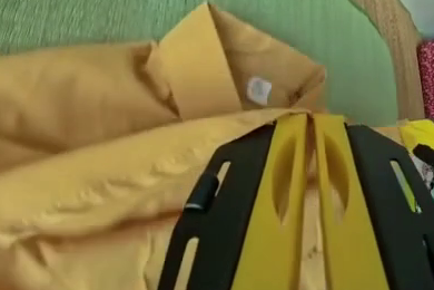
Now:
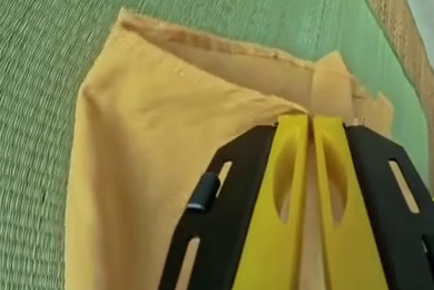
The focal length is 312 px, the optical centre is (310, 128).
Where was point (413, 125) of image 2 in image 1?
[369, 55]
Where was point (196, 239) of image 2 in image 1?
on the gripper
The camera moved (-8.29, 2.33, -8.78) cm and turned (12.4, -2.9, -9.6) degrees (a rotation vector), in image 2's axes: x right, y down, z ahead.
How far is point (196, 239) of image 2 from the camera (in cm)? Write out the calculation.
In image 1: it moves with the camera, so can't triangulate
Depth by eye ~ 7.5 cm
